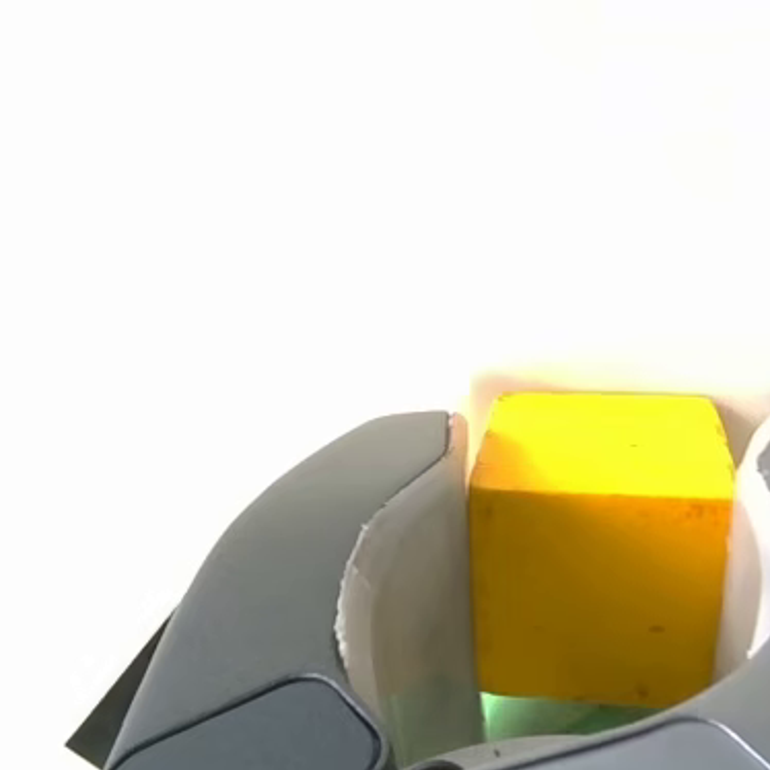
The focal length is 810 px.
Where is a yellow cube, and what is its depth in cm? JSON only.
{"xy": [600, 493], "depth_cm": 11.5}
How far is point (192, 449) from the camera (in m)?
0.177
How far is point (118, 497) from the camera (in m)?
0.187
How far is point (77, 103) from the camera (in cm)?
14.7
